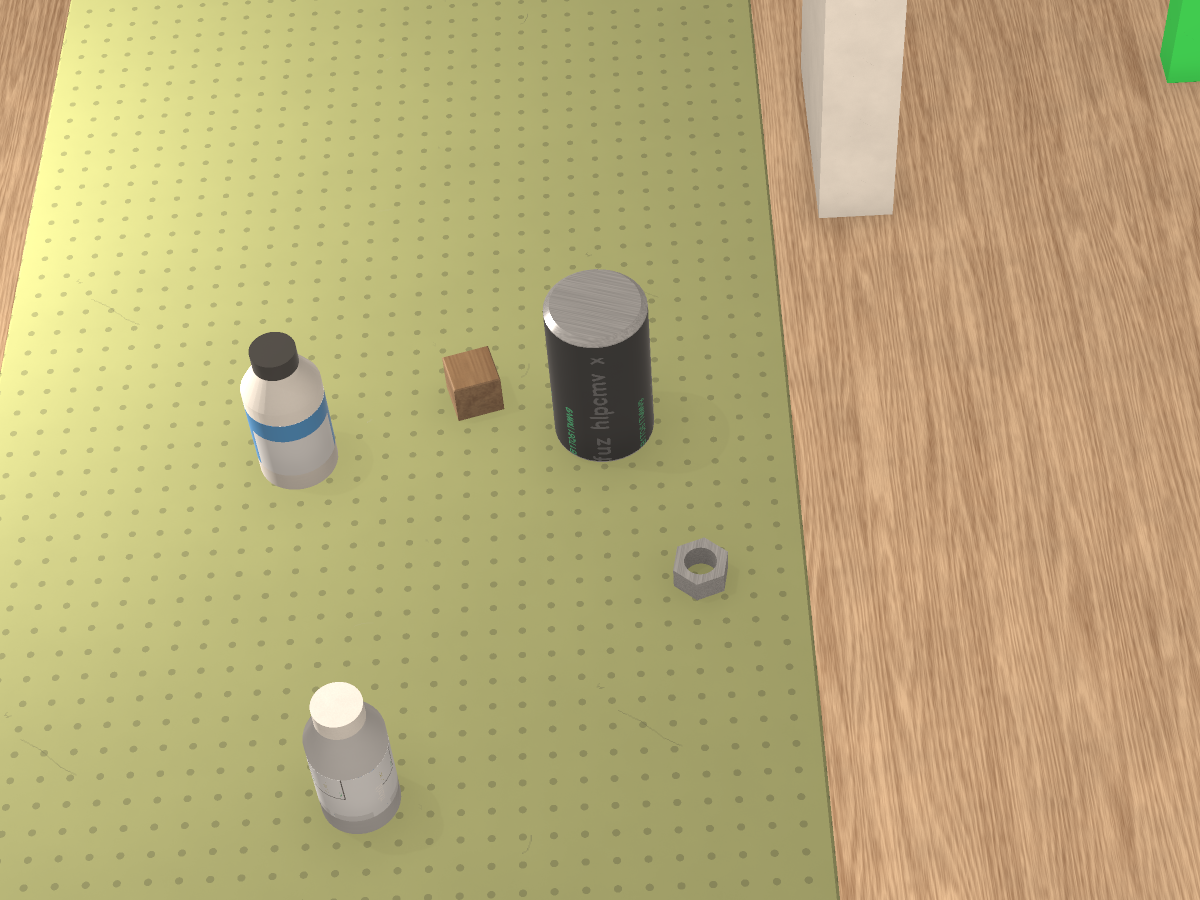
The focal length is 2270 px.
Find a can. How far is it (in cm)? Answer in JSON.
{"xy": [599, 364], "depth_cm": 141.2}
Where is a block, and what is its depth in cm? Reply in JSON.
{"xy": [473, 383], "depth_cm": 149.9}
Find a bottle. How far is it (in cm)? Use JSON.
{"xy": [288, 414], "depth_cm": 143.3}
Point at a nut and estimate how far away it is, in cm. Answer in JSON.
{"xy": [700, 556], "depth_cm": 143.1}
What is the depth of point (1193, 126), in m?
2.662
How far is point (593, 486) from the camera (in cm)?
148.1
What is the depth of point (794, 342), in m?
2.483
